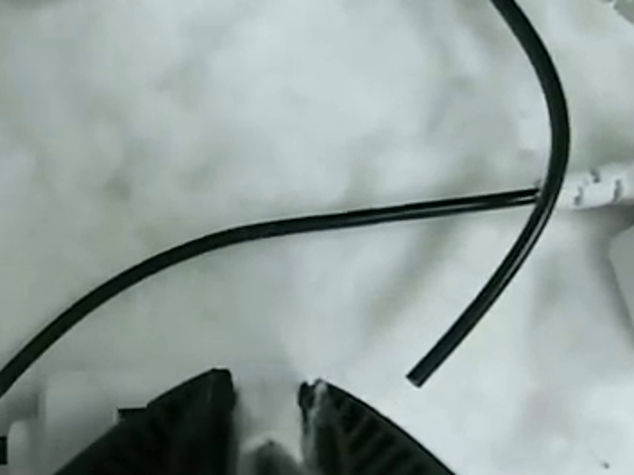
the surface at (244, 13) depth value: 18.4 centimetres
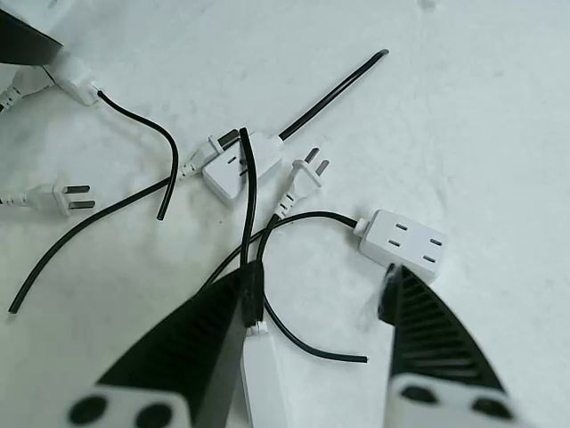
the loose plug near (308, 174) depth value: 25.4 centimetres
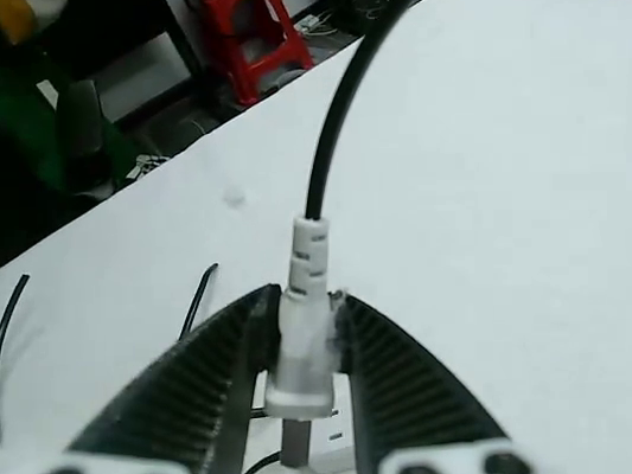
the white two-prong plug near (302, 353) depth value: 12.5 centimetres
